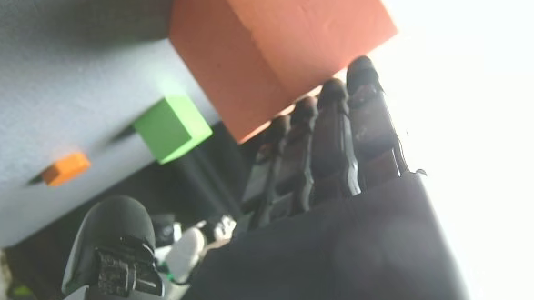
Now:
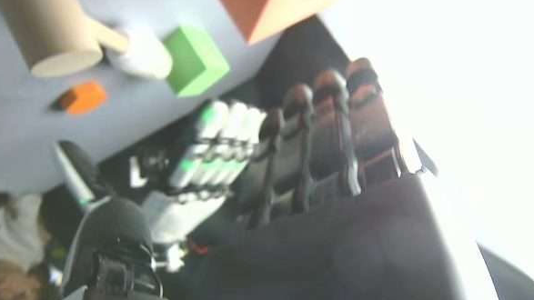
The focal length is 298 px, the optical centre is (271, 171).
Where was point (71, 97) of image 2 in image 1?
[53, 171]
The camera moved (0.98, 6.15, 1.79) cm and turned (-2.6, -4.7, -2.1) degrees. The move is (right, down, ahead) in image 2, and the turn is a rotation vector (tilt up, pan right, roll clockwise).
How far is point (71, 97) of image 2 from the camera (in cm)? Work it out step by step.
In image 1: (53, 171)
Lens distortion: small
Corrected for the turn = (53, 171) rotated by (2.6, 4.7, 2.1) degrees = (89, 151)
Parallax in y = 151 - 97 = 54 px
Pixels from centre = 151 - 171 = -20 px
Depth = (focal length * move down - pixels from centre * move ahead) / parallax = (298 * 6.15 - (-20) * 1.79) / 54 = (1832.7 - (-35.8)) / 54 = 1868.5 / 54 = 34.6 cm
